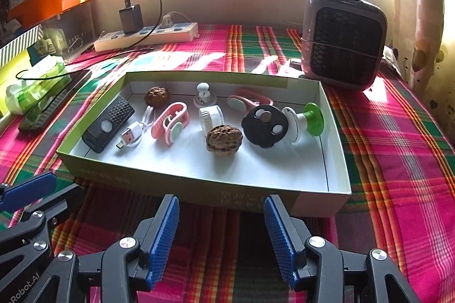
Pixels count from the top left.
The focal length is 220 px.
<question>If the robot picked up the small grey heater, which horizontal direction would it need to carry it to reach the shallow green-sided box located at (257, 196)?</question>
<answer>left</answer>
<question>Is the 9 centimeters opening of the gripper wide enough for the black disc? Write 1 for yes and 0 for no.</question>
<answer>1</answer>
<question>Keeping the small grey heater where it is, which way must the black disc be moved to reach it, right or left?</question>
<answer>right</answer>
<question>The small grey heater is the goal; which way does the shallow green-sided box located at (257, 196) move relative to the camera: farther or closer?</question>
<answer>farther</answer>
